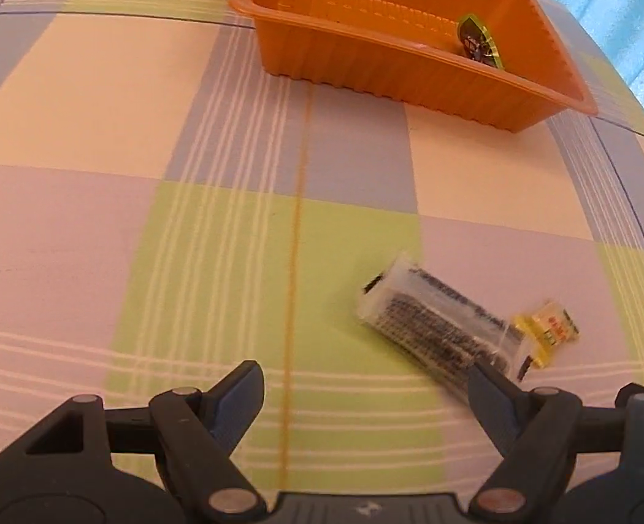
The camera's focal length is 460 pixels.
which one closer to camera, point (614, 6) or point (454, 61)?
Point (454, 61).

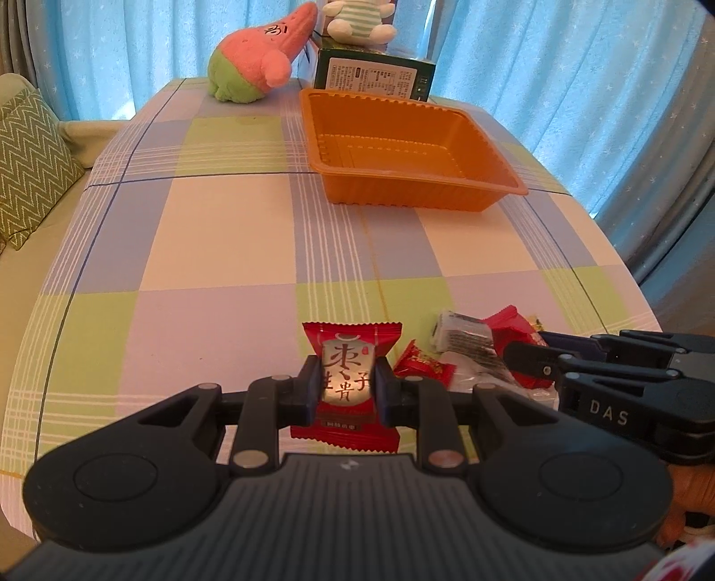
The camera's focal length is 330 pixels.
which one closer to camera, point (305, 394) or point (561, 374)?
Point (305, 394).

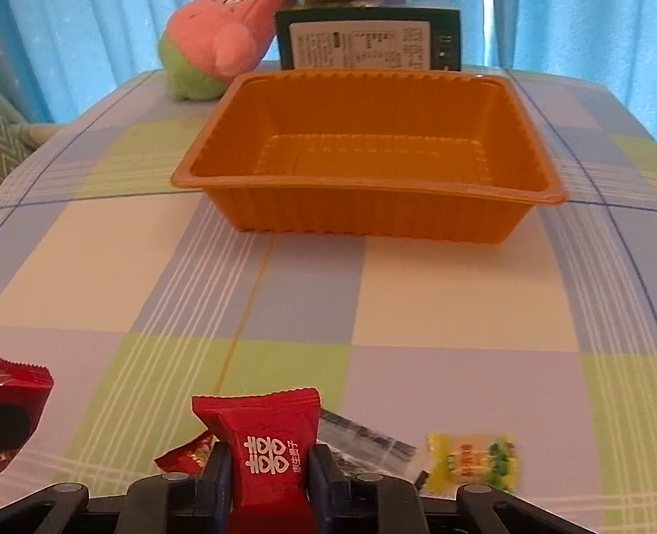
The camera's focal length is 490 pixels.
which one closer to camera, point (424, 281) or point (505, 150)?
Point (424, 281).

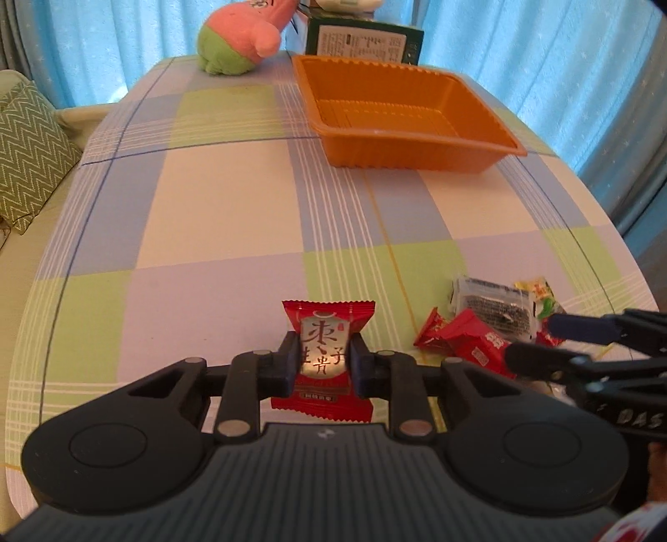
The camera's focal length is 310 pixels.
which one closer to camera, point (176, 176) or point (417, 289)?
Point (417, 289).

